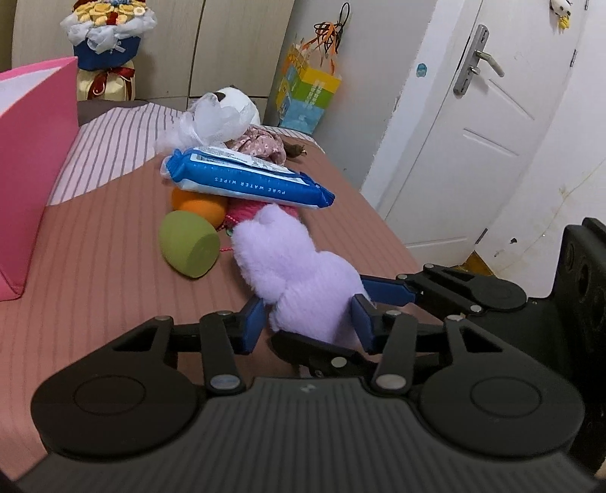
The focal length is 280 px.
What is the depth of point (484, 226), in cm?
121.4
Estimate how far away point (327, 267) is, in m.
0.162
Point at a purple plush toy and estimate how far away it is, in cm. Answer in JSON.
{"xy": [299, 280], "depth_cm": 15.3}
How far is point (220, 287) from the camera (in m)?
0.183
